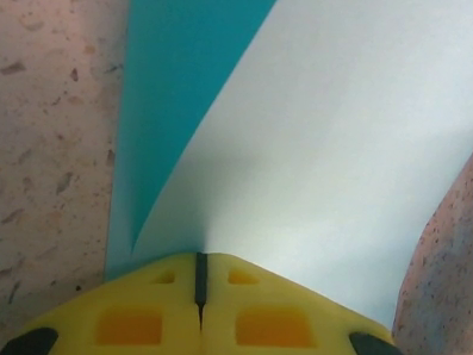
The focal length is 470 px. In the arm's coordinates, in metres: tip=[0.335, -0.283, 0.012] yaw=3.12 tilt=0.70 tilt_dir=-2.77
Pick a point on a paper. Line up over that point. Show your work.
Paper: pixel (386, 61)
Going straight down, the gripper lands at: (193, 273)
Error right in the image ≈ 0.059 m
Error up in the image ≈ 0.039 m
Image right, in the arm's axes = (cos(yaw), sin(yaw)) = (cos(3.12), sin(3.12)) = (-1.000, 0.022)
Image up, in the arm's axes = (-sin(yaw), cos(yaw)) = (-0.022, -1.000)
Move = error right × image right + error up × image up = 0.059 × (-1.000, 0.022) + 0.039 × (-0.022, -1.000) = (-0.060, -0.038) m
New position = tip + move = (0.335, -0.283) + (-0.060, -0.038) = (0.275, -0.321) m
Distance to move = √((-0.060)² + (-0.038)²) = 0.071 m
Already lined up (within 0.02 m)? 0.071 ≥ 0.02, so no
